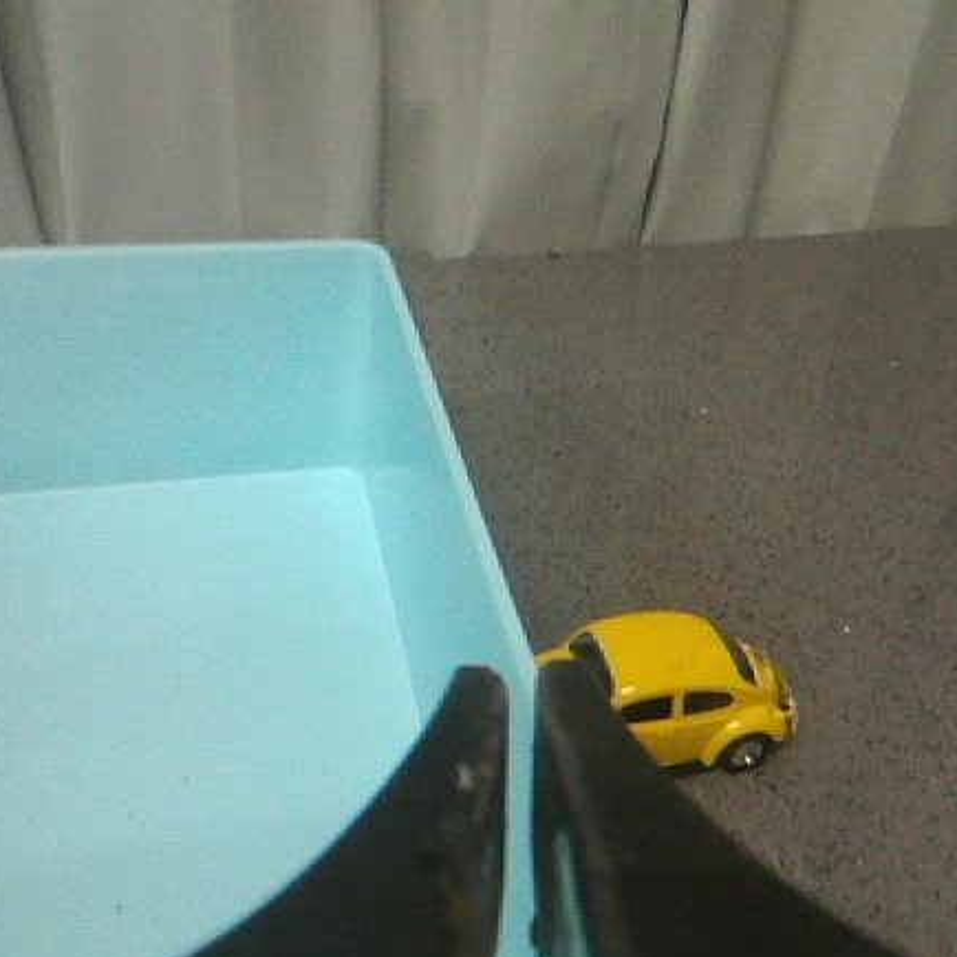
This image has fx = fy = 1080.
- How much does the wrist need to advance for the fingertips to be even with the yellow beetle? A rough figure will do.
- 20 centimeters
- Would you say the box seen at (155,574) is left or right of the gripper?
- left
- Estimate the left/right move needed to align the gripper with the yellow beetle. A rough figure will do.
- 6 centimeters to the right
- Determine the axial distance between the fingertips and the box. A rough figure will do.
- 28 centimeters
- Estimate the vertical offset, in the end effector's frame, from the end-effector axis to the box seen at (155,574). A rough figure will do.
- 10 centimeters down
